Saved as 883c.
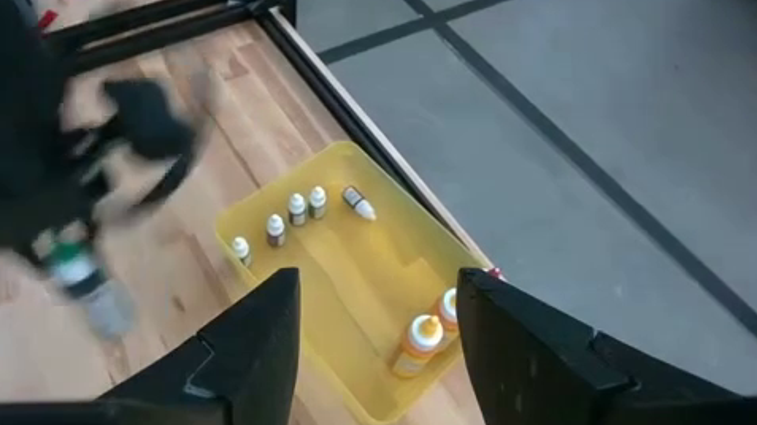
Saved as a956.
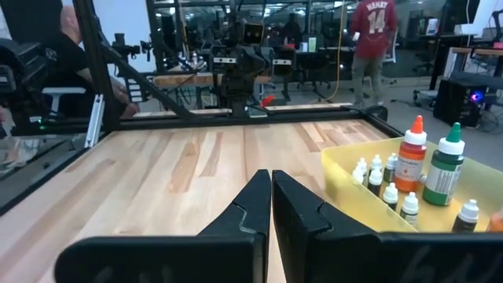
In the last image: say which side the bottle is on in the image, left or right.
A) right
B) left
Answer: A)
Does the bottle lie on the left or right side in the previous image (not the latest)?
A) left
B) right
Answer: A)
